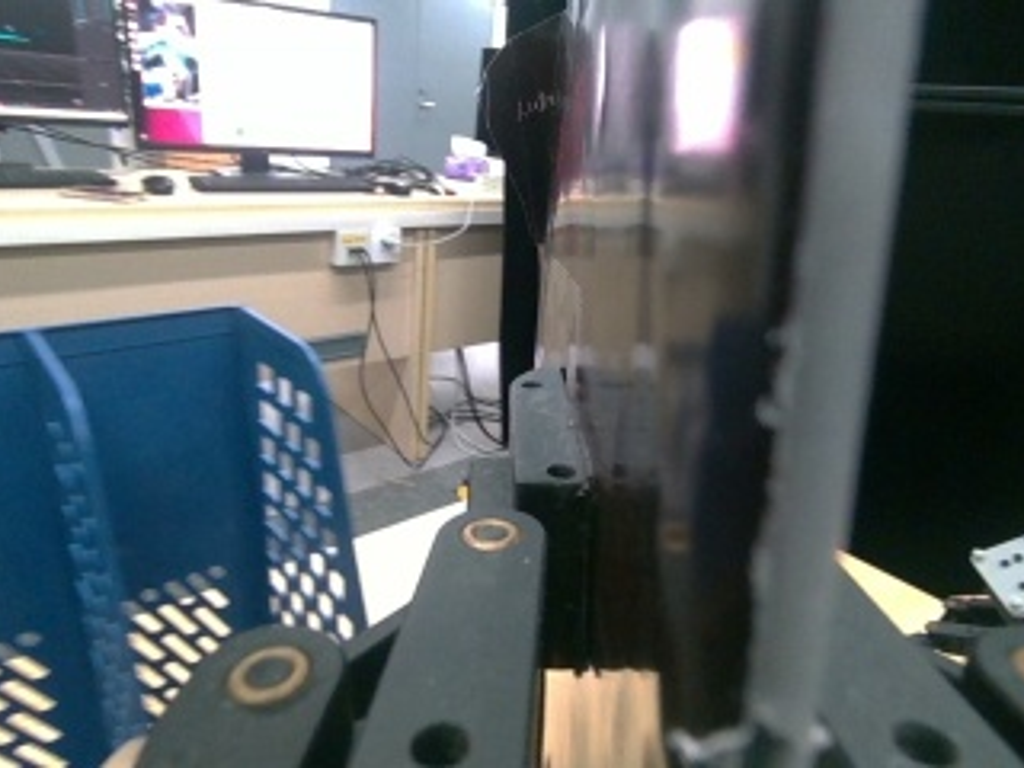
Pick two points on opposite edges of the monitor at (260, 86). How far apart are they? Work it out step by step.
Physical size ~ 58.0 cm
Opposite edges: (136, 86), (376, 86)
Apparent size = 376 - 136 = 240 px
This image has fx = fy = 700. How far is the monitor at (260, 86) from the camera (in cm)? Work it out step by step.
Depth = focal length * physical size / apparent size = 700 * 58.0 / 240 = 169.2 cm
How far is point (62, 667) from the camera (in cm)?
31.1
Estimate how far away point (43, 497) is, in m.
0.284
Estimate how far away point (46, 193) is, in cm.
135.3
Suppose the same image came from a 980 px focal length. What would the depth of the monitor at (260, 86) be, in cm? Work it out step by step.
Depth = focal length * physical size / apparent size = 980 * 58.0 / 240 = 236.8 cm
